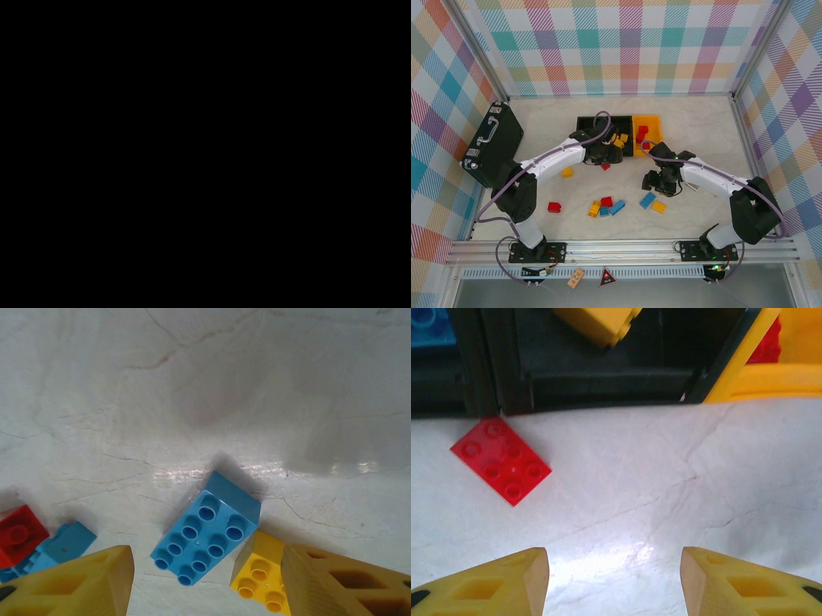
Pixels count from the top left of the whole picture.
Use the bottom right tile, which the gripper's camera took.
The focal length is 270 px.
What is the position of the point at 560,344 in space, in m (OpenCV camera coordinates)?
(-0.035, -0.074, 0.167)

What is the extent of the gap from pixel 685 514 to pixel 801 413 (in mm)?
144

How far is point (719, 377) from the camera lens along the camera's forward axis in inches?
6.06

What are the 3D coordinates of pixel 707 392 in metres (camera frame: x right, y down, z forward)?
(0.055, -0.042, 0.162)

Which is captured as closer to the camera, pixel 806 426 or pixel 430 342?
pixel 430 342

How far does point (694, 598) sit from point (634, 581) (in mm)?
139

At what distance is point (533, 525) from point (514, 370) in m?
0.106

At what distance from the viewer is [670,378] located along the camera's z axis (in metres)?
0.150

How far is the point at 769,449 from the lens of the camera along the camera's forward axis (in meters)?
0.234

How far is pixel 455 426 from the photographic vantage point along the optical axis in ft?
0.515

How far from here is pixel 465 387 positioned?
0.116 metres

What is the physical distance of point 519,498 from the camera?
155 mm

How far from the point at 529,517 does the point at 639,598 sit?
110 mm

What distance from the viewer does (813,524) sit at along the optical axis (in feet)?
0.863

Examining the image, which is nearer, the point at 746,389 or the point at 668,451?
the point at 746,389

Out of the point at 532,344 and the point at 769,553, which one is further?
the point at 769,553

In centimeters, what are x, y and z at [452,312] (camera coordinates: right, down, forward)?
(-5.7, -5.2, 9.0)

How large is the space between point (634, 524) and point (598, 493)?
0.038 m

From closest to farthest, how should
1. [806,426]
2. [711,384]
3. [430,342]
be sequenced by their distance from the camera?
[430,342], [711,384], [806,426]

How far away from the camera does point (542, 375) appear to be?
126 mm

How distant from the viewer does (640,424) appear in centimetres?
19.4

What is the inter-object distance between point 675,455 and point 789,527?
143 millimetres

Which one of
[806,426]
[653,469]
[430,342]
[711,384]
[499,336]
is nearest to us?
[499,336]
